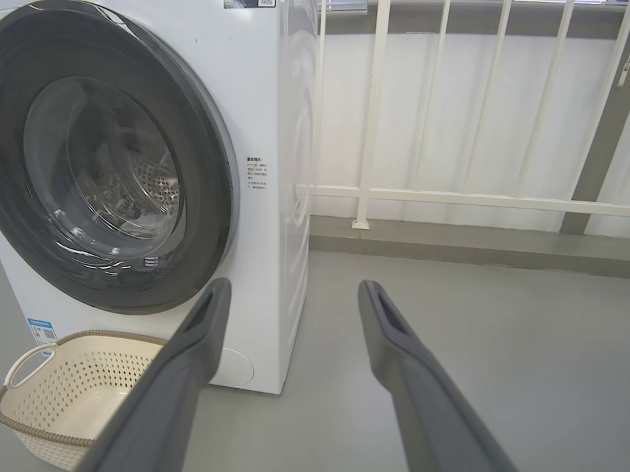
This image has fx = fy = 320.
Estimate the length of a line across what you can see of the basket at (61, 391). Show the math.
True size ≈ 21.8 cm
Edges: (24, 443), (105, 331)
Size in the image = sqrt((105 - 24)^2 + (443 - 331)^2) = 138 px
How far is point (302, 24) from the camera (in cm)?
50.3
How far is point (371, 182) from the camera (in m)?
1.25
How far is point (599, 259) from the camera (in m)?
1.09
